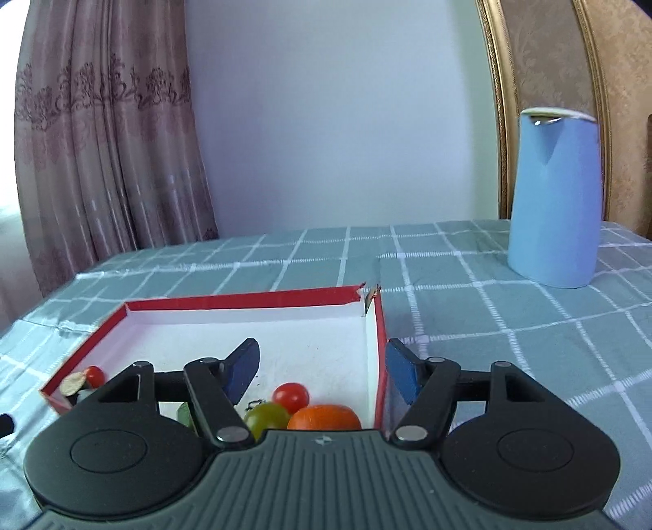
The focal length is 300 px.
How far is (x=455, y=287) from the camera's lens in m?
0.356

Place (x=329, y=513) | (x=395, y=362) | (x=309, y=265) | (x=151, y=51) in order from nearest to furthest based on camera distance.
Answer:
(x=329, y=513), (x=395, y=362), (x=309, y=265), (x=151, y=51)

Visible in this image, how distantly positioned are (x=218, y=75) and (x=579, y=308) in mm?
1428

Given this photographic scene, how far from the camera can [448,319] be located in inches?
11.69

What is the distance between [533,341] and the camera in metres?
0.238

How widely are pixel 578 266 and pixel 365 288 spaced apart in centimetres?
29.1

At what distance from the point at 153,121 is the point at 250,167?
1.593 ft

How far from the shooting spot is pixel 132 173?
0.933 metres

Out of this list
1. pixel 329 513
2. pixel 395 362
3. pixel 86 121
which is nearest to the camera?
pixel 329 513

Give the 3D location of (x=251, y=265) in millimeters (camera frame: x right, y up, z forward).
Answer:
(-119, 12, 507)

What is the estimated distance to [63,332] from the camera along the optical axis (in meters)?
0.352

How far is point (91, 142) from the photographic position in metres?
0.730

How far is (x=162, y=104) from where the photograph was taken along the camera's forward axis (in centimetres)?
103.8

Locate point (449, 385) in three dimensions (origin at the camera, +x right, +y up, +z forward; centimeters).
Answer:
(3.5, -3.1, 7.5)

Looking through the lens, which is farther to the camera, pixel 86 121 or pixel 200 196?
pixel 200 196

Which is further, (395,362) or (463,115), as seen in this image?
(463,115)

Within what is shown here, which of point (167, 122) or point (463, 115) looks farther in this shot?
point (167, 122)

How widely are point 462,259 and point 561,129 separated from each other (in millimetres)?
243

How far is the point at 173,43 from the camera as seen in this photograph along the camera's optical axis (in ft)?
3.253

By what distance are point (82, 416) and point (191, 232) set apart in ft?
4.555

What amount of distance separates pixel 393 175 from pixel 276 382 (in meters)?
0.927

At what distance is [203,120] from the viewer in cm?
119.0

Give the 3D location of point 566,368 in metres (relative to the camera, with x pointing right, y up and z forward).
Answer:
(0.216, -0.085, 0.195)
